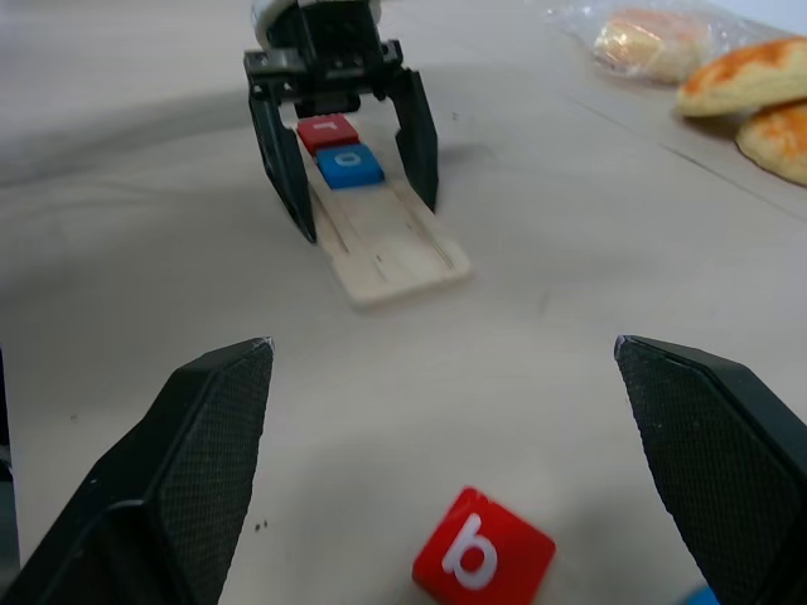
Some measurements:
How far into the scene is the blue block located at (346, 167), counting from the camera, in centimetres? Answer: 28 centimetres
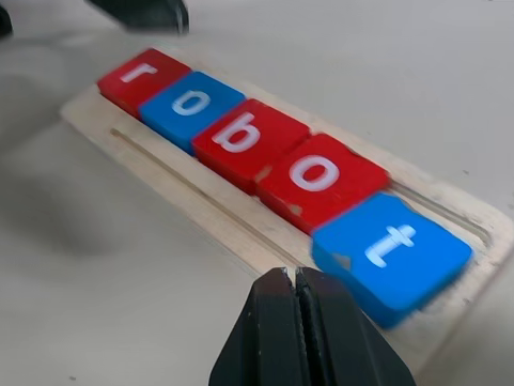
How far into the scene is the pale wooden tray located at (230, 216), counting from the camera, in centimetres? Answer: 14 centimetres
